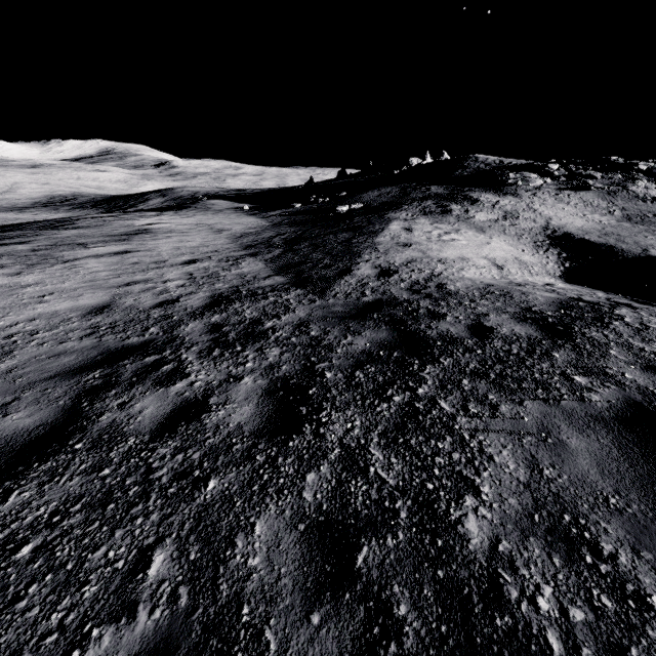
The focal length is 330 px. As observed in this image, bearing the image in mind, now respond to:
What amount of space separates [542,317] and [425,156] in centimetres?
8704

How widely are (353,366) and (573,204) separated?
23.5 meters

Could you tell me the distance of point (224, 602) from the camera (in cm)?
171

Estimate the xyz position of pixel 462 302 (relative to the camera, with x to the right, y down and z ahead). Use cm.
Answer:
(254, -47, 617)

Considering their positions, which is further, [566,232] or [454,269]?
[566,232]

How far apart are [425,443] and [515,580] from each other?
1.07 m

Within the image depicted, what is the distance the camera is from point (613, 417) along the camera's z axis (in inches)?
115

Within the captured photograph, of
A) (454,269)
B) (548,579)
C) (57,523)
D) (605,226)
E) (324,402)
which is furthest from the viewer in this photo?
(605,226)

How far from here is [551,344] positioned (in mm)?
4355

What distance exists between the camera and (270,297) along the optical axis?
686 cm

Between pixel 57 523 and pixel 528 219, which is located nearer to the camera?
pixel 57 523

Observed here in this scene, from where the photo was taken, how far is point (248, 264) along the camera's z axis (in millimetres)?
9930

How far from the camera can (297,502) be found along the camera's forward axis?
2248 mm

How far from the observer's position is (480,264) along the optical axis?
373 inches

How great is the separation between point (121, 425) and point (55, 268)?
8.27m

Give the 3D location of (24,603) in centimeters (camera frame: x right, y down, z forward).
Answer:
(-162, 147, 175)

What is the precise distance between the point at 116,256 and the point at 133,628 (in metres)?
11.1

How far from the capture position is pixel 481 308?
586 centimetres

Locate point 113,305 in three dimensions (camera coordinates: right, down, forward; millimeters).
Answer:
(-4240, -435, 6477)

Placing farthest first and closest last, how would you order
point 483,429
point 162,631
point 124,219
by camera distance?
1. point 124,219
2. point 483,429
3. point 162,631

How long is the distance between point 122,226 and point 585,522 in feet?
63.8

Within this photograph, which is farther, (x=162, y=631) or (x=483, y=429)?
(x=483, y=429)

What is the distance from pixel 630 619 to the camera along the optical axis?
156 centimetres
